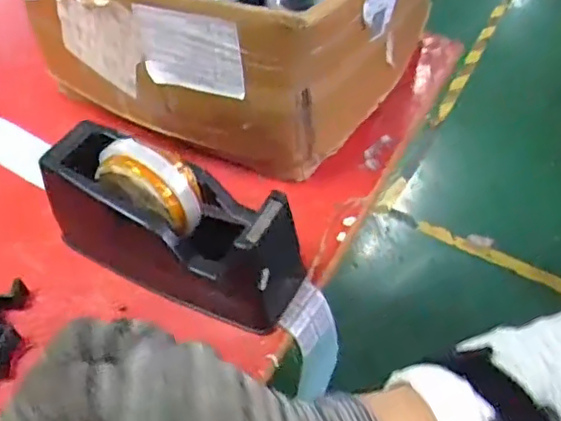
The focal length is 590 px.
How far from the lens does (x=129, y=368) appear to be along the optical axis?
0.205 metres

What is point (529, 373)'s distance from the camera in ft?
0.827

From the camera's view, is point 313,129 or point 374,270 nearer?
point 313,129

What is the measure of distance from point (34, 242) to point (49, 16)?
199mm

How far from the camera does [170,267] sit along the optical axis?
1.429 ft

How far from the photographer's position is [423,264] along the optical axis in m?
1.423

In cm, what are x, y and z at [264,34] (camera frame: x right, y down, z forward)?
(-1.2, -12.7, 42.8)

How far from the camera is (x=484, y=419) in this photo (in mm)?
232

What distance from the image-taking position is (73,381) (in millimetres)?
198

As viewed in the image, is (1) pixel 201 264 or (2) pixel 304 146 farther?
(2) pixel 304 146

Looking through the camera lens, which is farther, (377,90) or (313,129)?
(377,90)

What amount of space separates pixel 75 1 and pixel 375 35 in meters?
0.250

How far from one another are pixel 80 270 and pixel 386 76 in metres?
0.324

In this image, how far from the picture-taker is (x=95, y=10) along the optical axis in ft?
1.550

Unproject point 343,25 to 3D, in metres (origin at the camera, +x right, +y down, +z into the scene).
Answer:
(0.048, -0.139, 0.444)

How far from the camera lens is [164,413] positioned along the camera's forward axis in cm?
18.8

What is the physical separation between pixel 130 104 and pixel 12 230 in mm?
152

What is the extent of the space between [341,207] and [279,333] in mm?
131

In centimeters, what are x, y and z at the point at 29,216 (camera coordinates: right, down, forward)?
(-22.4, 0.6, 52.9)

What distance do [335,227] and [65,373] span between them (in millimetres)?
330

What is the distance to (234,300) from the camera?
0.437m

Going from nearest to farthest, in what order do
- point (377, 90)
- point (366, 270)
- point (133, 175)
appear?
point (133, 175) → point (377, 90) → point (366, 270)

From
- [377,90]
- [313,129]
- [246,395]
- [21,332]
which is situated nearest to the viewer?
[246,395]
